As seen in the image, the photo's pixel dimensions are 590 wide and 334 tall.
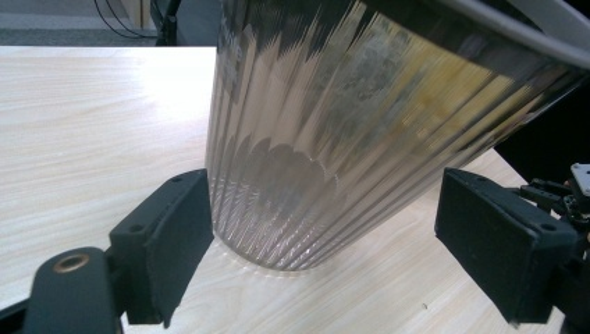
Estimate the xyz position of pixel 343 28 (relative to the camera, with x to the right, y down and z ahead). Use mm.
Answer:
(16, -48, 104)

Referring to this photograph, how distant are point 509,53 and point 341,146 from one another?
72 millimetres

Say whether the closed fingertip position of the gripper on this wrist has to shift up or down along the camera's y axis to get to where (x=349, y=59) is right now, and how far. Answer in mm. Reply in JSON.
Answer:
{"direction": "up", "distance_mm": 47}

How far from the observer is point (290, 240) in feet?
0.753

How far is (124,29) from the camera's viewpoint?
1.376 meters

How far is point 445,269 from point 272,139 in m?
0.314

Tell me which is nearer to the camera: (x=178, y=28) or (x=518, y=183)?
(x=518, y=183)

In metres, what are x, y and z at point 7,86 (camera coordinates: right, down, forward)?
(-0.288, -0.080, 0.301)

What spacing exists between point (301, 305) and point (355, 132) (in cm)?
20.2

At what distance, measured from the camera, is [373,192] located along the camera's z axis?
0.170 m

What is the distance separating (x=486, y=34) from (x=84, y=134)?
341 mm

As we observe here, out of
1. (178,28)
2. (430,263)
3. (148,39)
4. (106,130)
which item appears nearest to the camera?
(106,130)

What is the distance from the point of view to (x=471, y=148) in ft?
0.464

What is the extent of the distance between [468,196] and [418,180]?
3.13 inches

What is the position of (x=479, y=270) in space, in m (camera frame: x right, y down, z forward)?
(0.049, 0.028, 0.081)

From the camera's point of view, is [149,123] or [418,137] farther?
[149,123]

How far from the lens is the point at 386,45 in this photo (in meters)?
0.102

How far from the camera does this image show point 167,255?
7.0cm

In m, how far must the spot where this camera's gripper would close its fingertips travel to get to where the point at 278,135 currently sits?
0.053

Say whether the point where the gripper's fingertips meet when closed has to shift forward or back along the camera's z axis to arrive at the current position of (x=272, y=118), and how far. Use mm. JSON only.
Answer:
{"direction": "forward", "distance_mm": 39}

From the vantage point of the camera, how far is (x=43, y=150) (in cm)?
27.6

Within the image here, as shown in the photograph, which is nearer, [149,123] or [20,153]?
[20,153]

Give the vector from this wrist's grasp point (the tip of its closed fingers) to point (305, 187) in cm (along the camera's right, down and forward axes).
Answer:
(-0.4, 0.4, 6.3)

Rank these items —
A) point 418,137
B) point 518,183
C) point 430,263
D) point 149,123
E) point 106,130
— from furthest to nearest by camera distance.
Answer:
point 518,183, point 430,263, point 149,123, point 106,130, point 418,137

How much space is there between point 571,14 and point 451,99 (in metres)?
0.141

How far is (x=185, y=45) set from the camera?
2.639 ft

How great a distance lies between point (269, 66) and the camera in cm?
13.3
